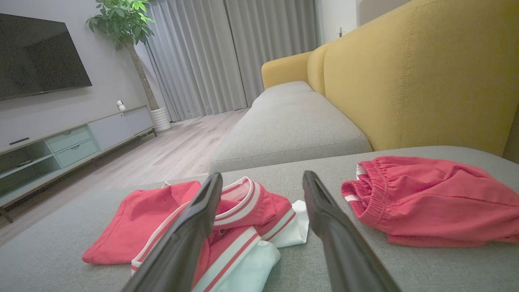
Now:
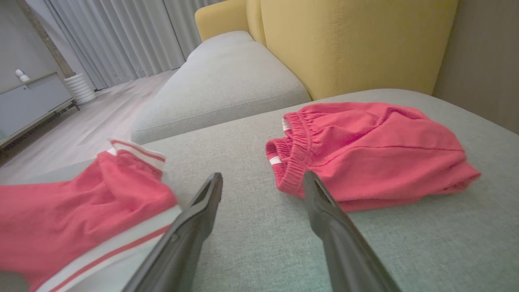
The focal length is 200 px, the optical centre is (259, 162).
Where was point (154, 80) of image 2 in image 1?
[219, 118]
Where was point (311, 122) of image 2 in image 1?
[385, 171]
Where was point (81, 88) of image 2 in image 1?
[161, 119]
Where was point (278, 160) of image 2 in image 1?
[354, 198]
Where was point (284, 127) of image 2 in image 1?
[358, 172]
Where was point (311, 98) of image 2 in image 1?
[372, 147]
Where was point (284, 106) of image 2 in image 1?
[346, 152]
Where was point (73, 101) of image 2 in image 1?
[153, 129]
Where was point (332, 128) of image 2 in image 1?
[405, 177]
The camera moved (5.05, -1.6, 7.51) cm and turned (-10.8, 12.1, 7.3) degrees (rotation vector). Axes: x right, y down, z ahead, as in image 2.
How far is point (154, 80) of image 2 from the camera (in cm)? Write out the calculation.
Match in image 1: (219, 118)
Lens distortion: small
Corrected for the turn = (219, 118) rotated by (10.8, -12.1, -7.3) degrees = (159, 81)
Shift in x = 159 - 154 = 5 px, too small to triangulate
Depth by eye ≈ 296.9 cm
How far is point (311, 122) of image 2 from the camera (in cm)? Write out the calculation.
Match in image 1: (385, 171)
Lens distortion: small
Corrected for the turn = (385, 171) rotated by (10.8, -12.1, -7.3) degrees = (331, 122)
Shift in x = 331 - 311 = 20 px
Pixels from centre = 331 - 259 = 72 px
Depth = (focal length · move right - pixels from centre · move ahead) / shift = (200 · 5.05 - 72 · 7.51) / 20 = (1010 - 540.72) / 20 = 469.28 / 20 = 23.5 cm
